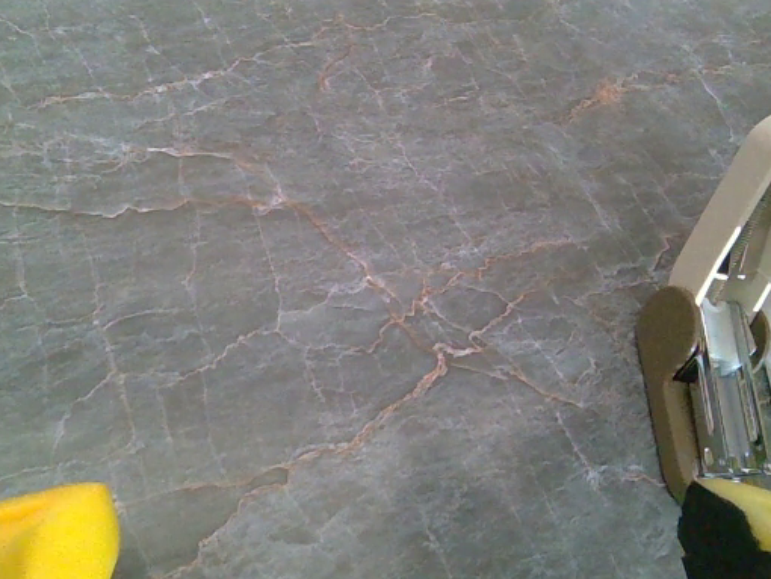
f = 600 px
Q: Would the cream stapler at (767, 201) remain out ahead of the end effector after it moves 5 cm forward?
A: yes
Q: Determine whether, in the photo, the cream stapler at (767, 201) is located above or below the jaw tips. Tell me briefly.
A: In the photo, the cream stapler at (767, 201) is above the jaw tips.
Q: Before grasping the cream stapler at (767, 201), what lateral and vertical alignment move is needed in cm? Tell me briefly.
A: Roughly 10.2 cm right and 2.4 cm up.
